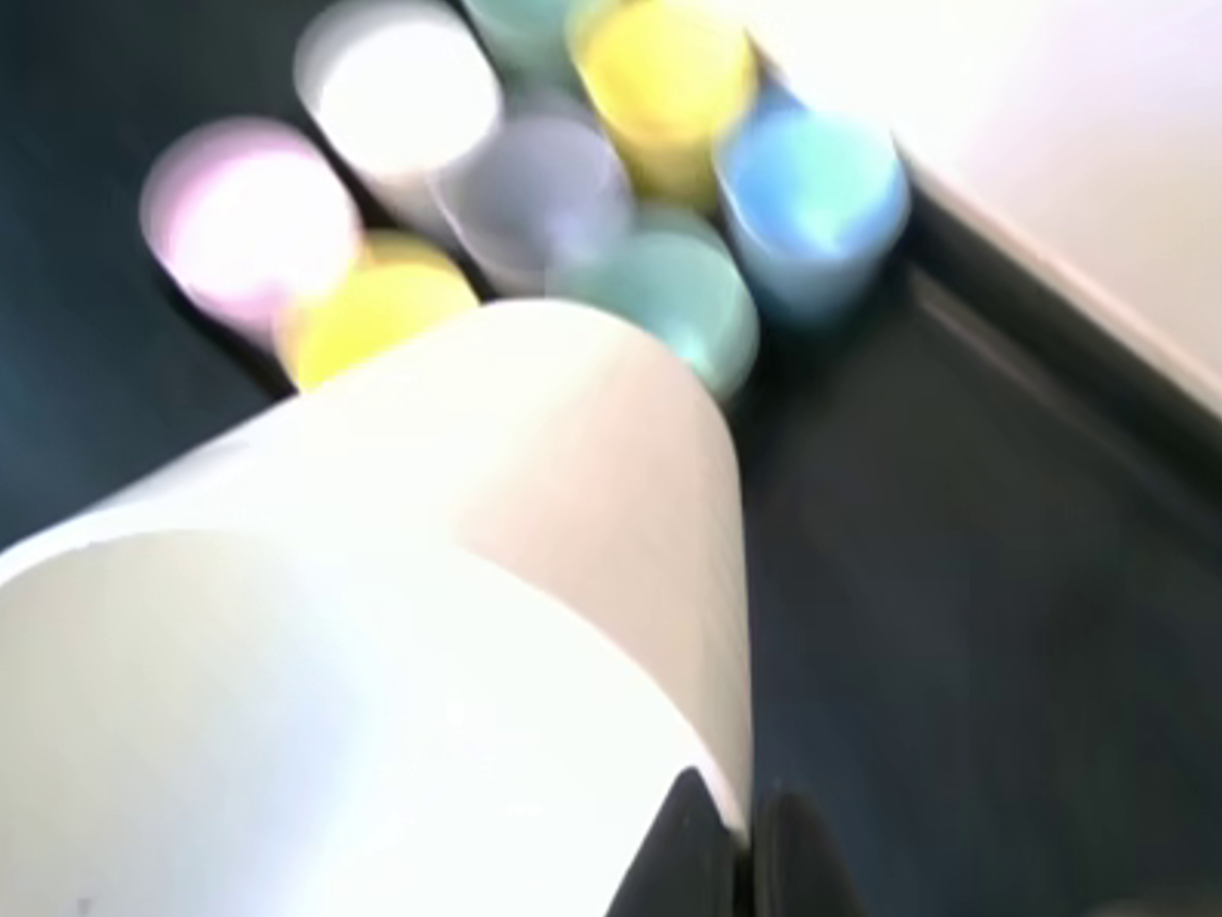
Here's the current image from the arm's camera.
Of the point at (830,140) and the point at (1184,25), the point at (1184,25) is higher.
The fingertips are 0.341 m off the work surface.
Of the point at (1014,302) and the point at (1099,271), the point at (1099,271) is higher.
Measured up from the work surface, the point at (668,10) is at 0.088 m.
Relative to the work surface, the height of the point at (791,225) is 0.083 m.
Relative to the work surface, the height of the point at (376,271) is 0.083 m.
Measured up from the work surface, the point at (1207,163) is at 0.138 m.
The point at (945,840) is 0.000 m above the work surface.
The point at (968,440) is 0.000 m above the work surface.
